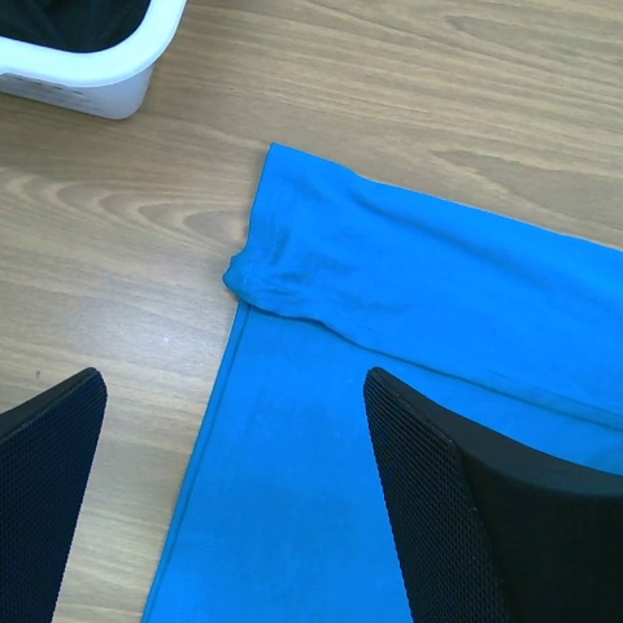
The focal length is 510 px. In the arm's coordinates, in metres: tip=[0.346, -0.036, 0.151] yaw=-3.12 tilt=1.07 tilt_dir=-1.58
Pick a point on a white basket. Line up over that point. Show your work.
White basket: pixel (103, 83)
Going straight down, the gripper lands at: (230, 391)
Gap right in the picture ≈ -0.050 m
Gap up in the picture ≈ 0.117 m
Picture right, in the arm's axes = (cos(yaw), sin(yaw)) = (cos(-3.12), sin(-3.12)) = (-1.000, -0.022)
Picture up, in the arm's axes = (-sin(yaw), cos(yaw)) = (0.022, -1.000)
Move = gap right × picture right + gap up × picture up = -0.050 × (-1.000, -0.022) + 0.117 × (0.022, -1.000) = (0.053, -0.116) m
Target = tip + move = (0.346, -0.036) + (0.053, -0.116) = (0.399, -0.152) m
Distance to move = √(0.053² + (-0.116)²) = 0.128 m
Lined up before moving (within 0.02 m)? 0.128 ≥ 0.02, so no
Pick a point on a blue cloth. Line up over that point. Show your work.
Blue cloth: pixel (527, 327)
Going straight down, the gripper lands at: (230, 391)
Gap right in the picture ≈ 0.176 m
Gap up in the picture ≈ 0.035 m
Picture right, in the arm's axes = (cos(yaw), sin(yaw)) = (cos(-3.12), sin(-3.12)) = (-1.000, -0.022)
Picture up, in the arm's axes = (-sin(yaw), cos(yaw)) = (0.022, -1.000)
Move = gap right × picture right + gap up × picture up = 0.176 × (-1.000, -0.022) + 0.035 × (0.022, -1.000) = (-0.175, -0.039) m
Target = tip + move = (0.346, -0.036) + (-0.175, -0.039) = (0.171, -0.075) m
Distance to move = √((-0.175)² + (-0.039)²) = 0.179 m
Lined up before moving (within 0.02 m)? 0.179 ≥ 0.02, so no
